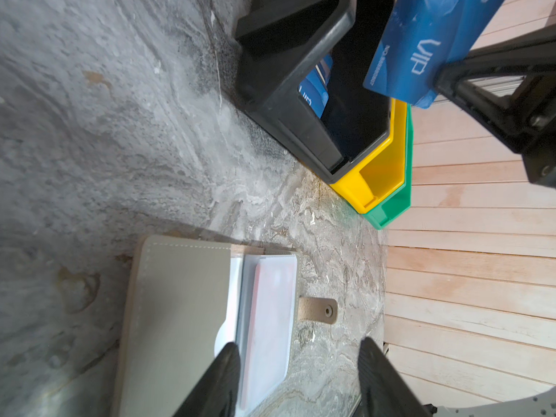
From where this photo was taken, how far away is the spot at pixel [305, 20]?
13.2 centimeters.

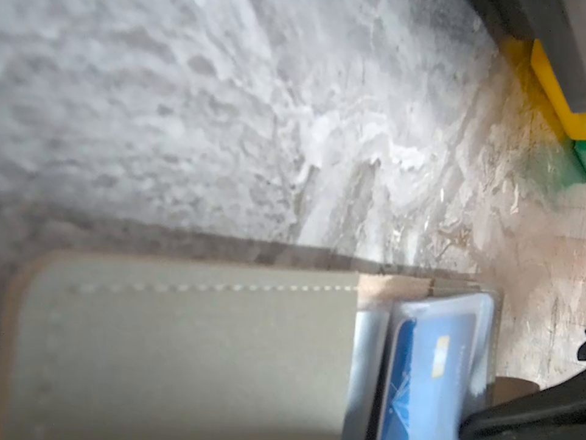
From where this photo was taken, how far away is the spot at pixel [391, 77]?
9.9 centimeters.

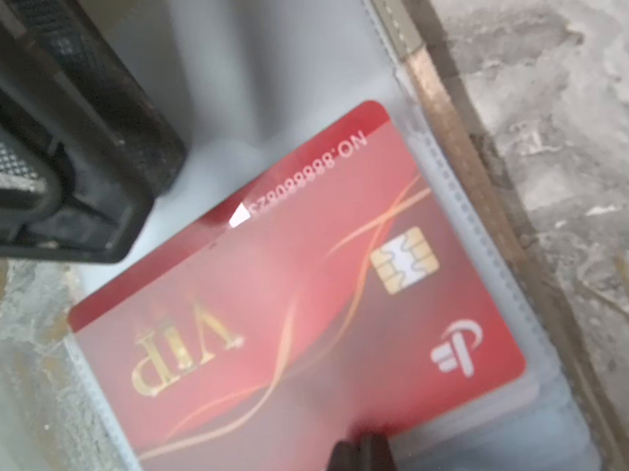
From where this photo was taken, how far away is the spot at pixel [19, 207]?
8.1 centimeters.

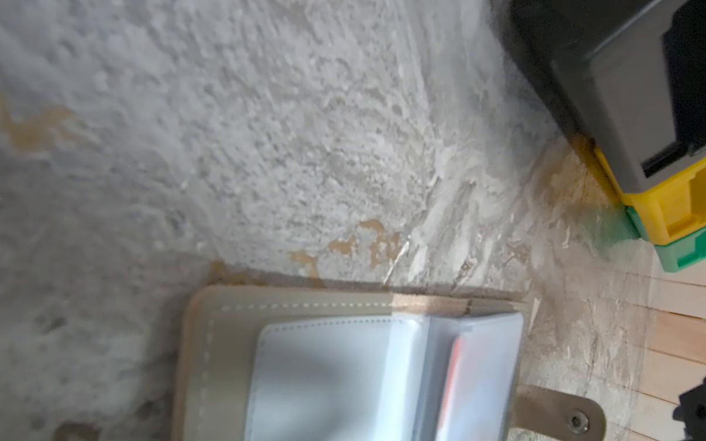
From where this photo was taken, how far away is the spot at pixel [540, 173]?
18.1 centimeters.

